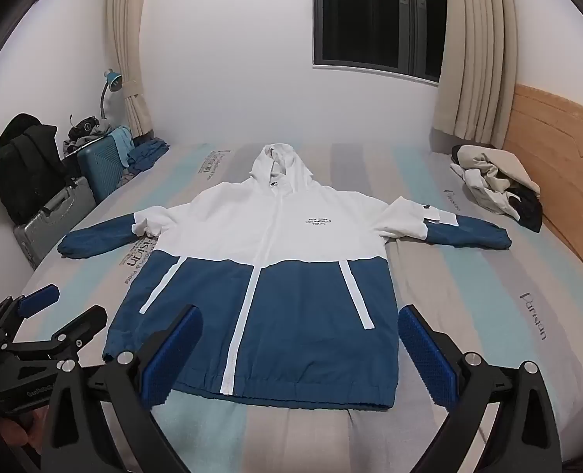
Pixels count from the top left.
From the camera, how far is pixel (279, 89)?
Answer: 1013 mm
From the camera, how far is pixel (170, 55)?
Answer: 891 mm
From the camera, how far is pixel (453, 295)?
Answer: 416 mm
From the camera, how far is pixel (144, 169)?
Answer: 1057 mm
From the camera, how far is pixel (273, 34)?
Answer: 831 mm
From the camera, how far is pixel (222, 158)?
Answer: 1031 mm
